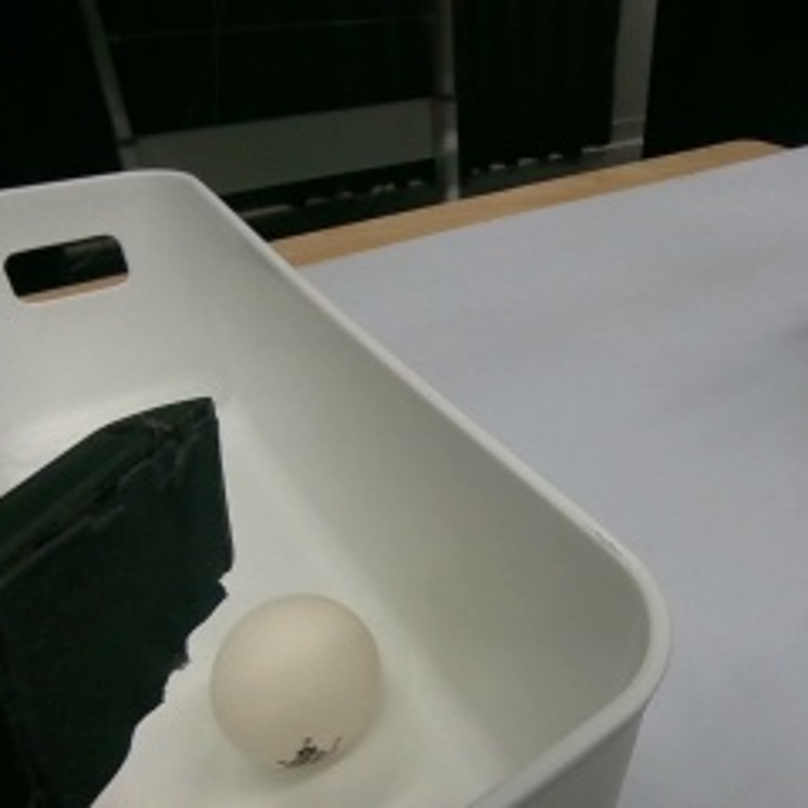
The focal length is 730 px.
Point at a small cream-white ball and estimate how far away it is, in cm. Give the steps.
Position in the image: (297, 658)
Edge pixels: (294, 597), (294, 765)
Size in the image = 765 − 597 = 168 px
Real size ≈ 3.9 cm
Depth = focal length × real size ÷ size in the image = 730 × 3.9 ÷ 168 = 16.9 cm
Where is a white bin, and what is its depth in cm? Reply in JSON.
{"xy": [392, 516], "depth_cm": 19.0}
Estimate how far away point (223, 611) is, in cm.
22.2
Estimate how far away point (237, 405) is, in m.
0.293
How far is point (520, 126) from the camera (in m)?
2.414
